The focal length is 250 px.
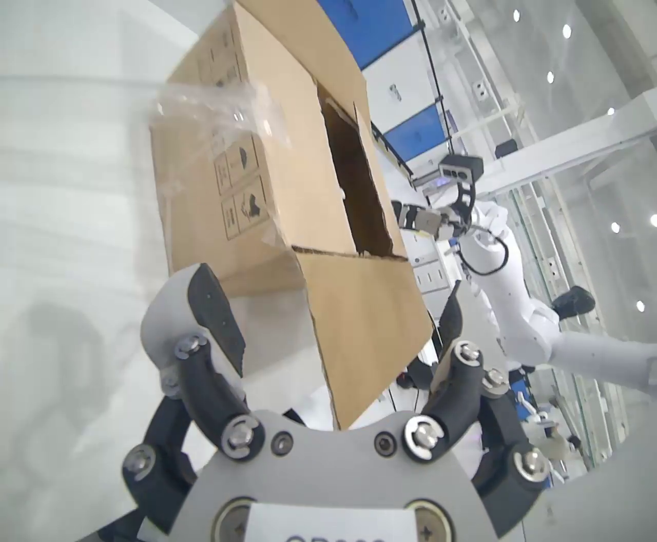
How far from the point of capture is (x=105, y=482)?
165 mm

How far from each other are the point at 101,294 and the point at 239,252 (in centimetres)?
12.6

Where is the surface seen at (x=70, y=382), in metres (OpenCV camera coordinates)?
(-0.196, 0.082, 0.167)

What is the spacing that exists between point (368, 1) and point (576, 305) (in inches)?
120.01

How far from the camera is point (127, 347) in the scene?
20.3 cm

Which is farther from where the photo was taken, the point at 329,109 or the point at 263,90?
the point at 329,109

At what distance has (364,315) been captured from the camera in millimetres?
236

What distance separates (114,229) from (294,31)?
0.288m

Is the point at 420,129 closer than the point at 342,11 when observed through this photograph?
No

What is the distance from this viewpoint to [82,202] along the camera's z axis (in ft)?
0.663

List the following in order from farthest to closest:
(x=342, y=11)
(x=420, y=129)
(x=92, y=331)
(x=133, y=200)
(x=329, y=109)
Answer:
(x=420, y=129) → (x=342, y=11) → (x=329, y=109) → (x=133, y=200) → (x=92, y=331)

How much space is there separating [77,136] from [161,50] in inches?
7.90

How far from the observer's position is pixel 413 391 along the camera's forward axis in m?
2.055

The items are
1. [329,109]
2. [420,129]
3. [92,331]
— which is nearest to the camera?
[92,331]

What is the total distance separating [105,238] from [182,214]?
0.068 metres

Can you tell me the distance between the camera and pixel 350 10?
211.3 cm

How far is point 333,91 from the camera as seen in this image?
33.7 centimetres

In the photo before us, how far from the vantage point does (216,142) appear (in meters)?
0.208

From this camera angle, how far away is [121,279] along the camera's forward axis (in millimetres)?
213

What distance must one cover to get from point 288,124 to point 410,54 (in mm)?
3622

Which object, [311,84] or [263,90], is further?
[311,84]

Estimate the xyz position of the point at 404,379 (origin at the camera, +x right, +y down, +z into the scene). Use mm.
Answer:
(544, 850, 1913)

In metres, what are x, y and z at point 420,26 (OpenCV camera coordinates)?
(0.895, -2.597, 2.425)
